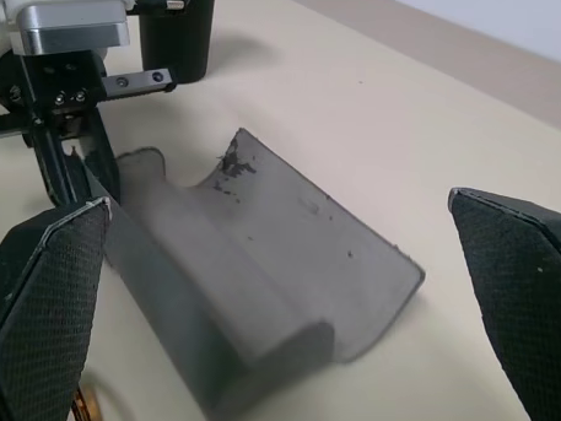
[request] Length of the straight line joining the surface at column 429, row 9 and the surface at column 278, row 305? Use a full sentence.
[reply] The distance from the surface at column 429, row 9 to the surface at column 278, row 305 is 65.9cm.
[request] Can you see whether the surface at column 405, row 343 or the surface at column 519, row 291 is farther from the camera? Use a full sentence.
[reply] Checking the surface at column 405, row 343 against the surface at column 519, row 291, the farther from the camera turns out to be the surface at column 405, row 343.
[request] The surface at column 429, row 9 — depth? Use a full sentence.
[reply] The surface at column 429, row 9 sits 74.8cm from the camera.
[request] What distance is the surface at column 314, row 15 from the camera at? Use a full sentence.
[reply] Relative to the camera, the surface at column 314, row 15 sits at a depth of 68.8cm.
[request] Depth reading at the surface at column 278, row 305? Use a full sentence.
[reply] The camera is separated from the surface at column 278, row 305 by 24.0cm.
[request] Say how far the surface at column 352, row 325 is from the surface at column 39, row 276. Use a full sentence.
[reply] Measured point to point, the surface at column 352, row 325 and the surface at column 39, row 276 are 19.2cm apart.
